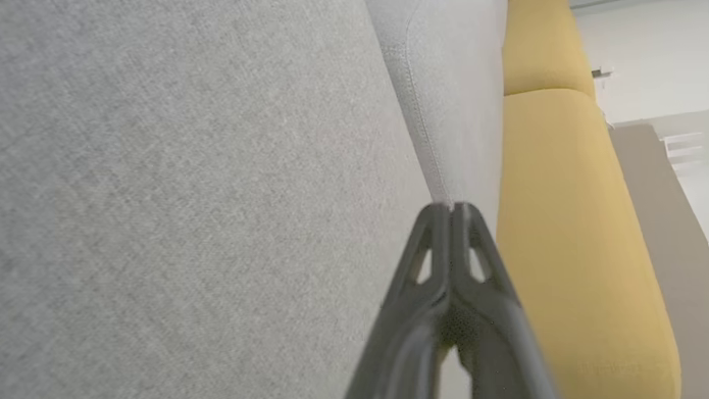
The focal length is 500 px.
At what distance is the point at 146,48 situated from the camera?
18.0 centimetres

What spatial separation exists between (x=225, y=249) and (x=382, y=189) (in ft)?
0.542

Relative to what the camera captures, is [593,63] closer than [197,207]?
No

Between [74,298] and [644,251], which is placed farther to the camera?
[644,251]

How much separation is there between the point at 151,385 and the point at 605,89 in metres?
2.445

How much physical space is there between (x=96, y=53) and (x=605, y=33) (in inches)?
124.63

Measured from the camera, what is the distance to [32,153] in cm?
14.4

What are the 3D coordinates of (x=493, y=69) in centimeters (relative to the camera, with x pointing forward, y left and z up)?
(124.0, -35.8, 33.7)

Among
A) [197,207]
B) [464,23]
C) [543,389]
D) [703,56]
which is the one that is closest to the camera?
[543,389]

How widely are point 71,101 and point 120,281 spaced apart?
54mm

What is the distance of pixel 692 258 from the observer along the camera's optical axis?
4.097ft

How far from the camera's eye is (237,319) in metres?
0.205

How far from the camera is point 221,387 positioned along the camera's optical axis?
7.67 inches

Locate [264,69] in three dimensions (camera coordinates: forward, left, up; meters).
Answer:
(0.238, 0.041, 0.060)

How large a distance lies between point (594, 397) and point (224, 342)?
33.40 inches

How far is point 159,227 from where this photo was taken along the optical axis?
0.583 ft

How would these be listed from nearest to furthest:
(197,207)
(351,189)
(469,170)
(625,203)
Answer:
(197,207) < (351,189) < (469,170) < (625,203)

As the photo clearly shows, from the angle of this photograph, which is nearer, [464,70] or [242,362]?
[242,362]

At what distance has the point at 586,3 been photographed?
3.261 metres

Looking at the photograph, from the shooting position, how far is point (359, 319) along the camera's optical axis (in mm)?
291

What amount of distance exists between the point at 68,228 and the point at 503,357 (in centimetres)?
12.9

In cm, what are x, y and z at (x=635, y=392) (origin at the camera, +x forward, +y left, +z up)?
(81.0, -48.8, -34.2)

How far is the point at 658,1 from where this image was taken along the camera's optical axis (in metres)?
2.904
